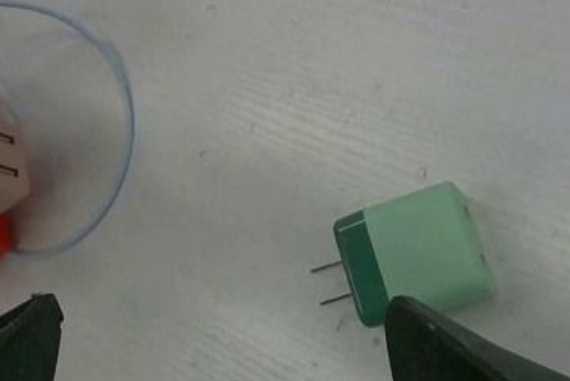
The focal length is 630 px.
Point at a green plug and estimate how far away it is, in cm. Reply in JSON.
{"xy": [414, 246], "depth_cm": 21.0}
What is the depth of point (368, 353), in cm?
24.1
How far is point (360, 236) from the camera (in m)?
0.219
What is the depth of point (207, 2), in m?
0.298
